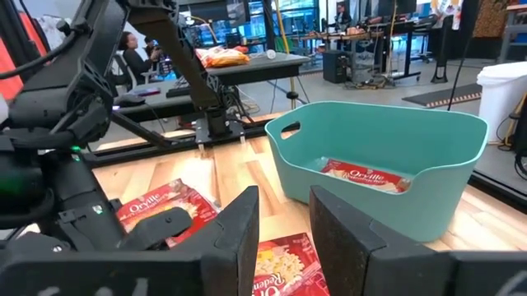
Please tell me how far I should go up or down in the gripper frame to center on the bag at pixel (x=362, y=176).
down: 13.8 centimeters
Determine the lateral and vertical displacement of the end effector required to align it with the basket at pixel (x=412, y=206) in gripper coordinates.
right: 15.1 centimeters / down: 10.2 centimeters
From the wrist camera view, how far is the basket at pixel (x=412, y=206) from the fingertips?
23.6 centimeters
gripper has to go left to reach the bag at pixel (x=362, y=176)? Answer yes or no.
no
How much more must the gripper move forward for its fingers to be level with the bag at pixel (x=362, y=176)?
29.5 centimeters
